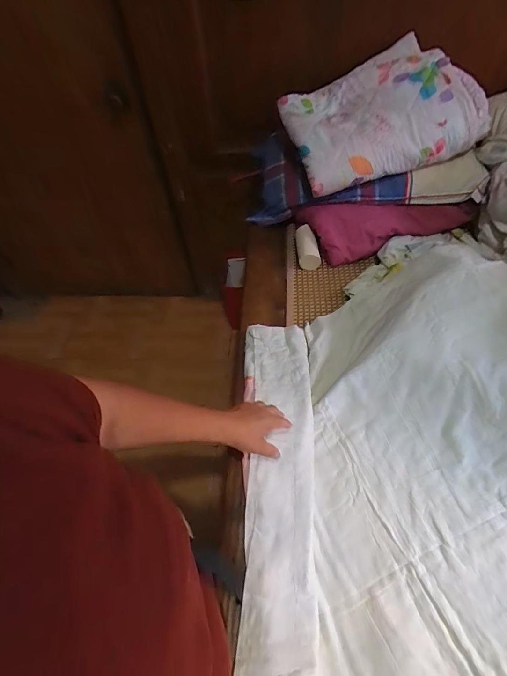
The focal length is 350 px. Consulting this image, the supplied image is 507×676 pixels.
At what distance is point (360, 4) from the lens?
0.865 metres

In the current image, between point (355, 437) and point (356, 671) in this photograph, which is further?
point (355, 437)

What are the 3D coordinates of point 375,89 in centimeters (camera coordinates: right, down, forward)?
(31.7, -64.5, 92.4)

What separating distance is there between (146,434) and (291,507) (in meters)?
0.319

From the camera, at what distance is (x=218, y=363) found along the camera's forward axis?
161.9 centimetres

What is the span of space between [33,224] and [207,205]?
31.80 inches

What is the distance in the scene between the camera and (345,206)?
96.9cm

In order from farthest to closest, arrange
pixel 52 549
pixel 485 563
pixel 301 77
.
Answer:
pixel 301 77 > pixel 485 563 > pixel 52 549

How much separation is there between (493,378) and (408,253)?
1.239ft

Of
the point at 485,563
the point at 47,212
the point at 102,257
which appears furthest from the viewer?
the point at 102,257

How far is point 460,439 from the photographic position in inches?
25.61

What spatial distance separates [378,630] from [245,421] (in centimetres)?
35.6

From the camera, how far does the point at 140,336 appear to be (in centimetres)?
168.9

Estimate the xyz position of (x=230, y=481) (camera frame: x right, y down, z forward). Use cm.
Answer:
(-4.3, 26.3, 64.7)

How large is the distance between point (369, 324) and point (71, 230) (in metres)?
1.434

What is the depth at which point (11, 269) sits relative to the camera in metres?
1.717

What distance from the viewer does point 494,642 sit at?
0.495 metres

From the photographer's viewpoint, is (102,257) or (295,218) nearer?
(295,218)

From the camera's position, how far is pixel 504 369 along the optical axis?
640 millimetres

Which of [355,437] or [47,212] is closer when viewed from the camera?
[355,437]

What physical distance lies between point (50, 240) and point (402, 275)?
156.4 cm

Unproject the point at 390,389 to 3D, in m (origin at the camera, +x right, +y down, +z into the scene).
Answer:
(0.268, 0.101, 0.693)

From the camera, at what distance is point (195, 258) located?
5.498 feet
